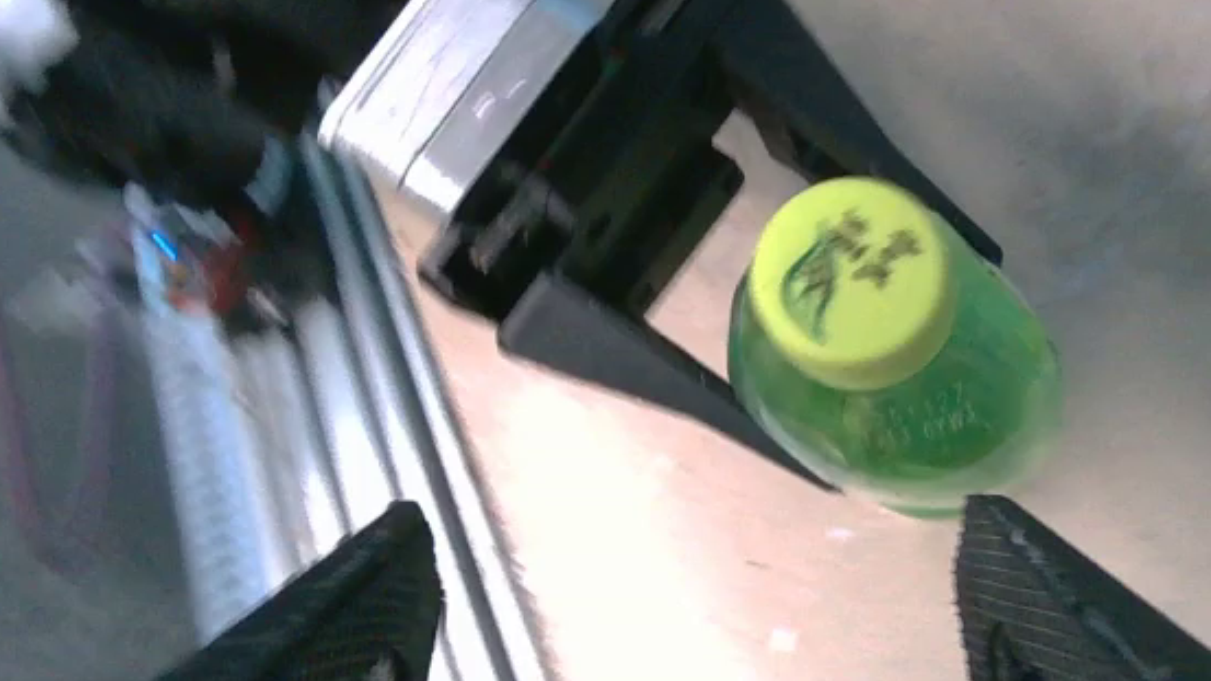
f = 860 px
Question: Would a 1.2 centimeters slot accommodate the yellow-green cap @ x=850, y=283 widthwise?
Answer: no

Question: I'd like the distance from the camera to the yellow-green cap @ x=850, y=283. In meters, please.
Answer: 0.126 meters

